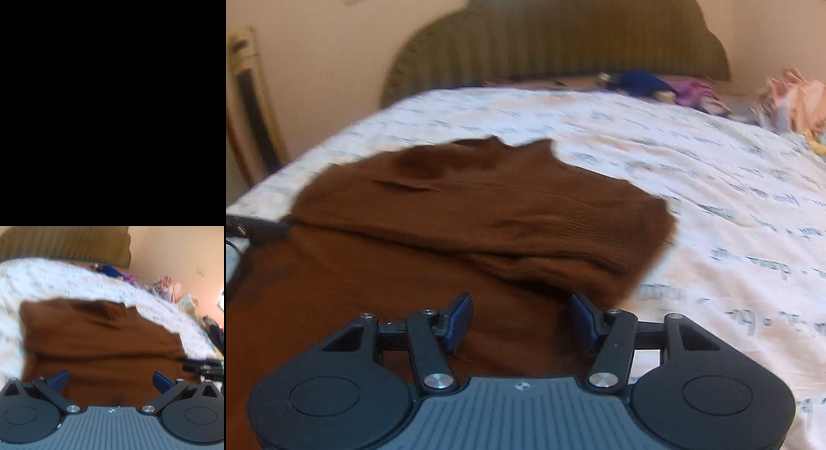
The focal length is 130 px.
So how far is the brown knit garment at (99, 339) from the point at (214, 340)?
1) 29.9 centimeters
2) 16.8 centimeters
3) 53.2 centimeters
4) 94.6 centimeters
4) 94.6 centimeters
Can you estimate how far the point at (114, 256) is from the point at (170, 265)?
1) 212.1 centimeters
2) 105.3 centimeters
2) 105.3 centimeters
Need depth of the brown knit garment at (99, 339) from the camera.
1) 22.4 centimeters
2) 15.8 centimeters
3) 31.9 centimeters
1) 22.4 centimeters
Is the point at (20, 325) out past 8 centimeters from the camera?
1) Yes
2) No
1) Yes
With the point at (114, 256) as zero, what's the depth of the point at (170, 265)?
1) 32.4 centimeters
2) 19.6 centimeters
1) 32.4 centimeters
